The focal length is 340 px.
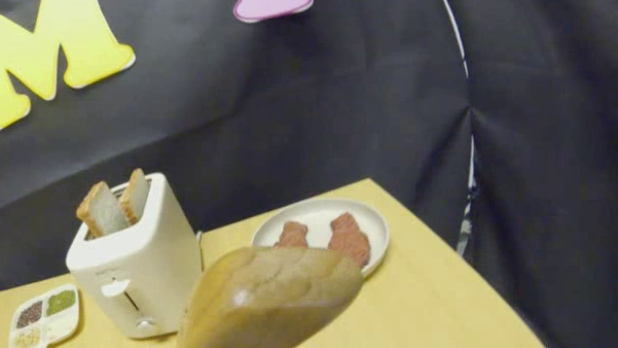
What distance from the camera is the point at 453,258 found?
40.1cm

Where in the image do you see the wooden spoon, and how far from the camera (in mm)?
(263, 313), 68 mm

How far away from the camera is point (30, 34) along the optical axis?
442 millimetres

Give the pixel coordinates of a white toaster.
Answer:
(140,270)

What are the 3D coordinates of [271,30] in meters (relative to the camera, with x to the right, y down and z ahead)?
(-0.051, -0.325, 0.605)

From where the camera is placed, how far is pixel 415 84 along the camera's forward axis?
0.75 m

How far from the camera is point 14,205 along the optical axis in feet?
1.62

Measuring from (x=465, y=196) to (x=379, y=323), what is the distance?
0.71m

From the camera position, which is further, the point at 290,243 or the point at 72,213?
the point at 72,213

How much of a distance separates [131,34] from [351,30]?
450 millimetres

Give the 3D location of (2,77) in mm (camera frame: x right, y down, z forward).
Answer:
(-594, -265, 437)

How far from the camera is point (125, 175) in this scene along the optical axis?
579 millimetres

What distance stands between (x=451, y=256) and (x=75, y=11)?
2.660 ft

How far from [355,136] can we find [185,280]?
0.51 m

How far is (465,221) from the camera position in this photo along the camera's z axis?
3.138 feet

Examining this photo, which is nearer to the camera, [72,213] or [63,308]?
[63,308]

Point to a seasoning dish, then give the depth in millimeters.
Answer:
[44,319], 364 millimeters

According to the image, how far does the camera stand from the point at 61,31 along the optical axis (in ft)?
1.54

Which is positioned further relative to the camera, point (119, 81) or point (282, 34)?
point (282, 34)

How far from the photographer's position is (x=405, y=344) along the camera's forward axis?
300mm
